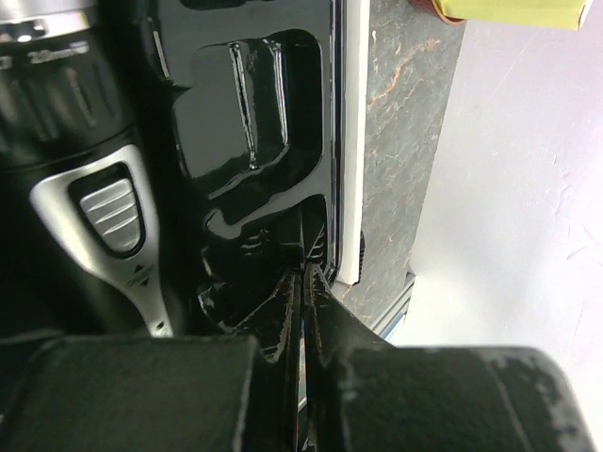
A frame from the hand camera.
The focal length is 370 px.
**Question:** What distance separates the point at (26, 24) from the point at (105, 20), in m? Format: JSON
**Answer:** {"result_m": 0.014}

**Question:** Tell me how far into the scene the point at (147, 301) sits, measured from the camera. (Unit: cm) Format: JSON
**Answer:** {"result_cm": 10.1}

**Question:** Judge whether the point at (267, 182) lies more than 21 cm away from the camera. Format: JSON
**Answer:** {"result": false}

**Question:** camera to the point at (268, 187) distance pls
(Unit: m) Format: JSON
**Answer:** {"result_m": 0.131}

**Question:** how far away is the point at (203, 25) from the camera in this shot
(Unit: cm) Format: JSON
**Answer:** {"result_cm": 8.8}

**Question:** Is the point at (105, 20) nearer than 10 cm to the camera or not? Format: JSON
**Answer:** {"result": true}

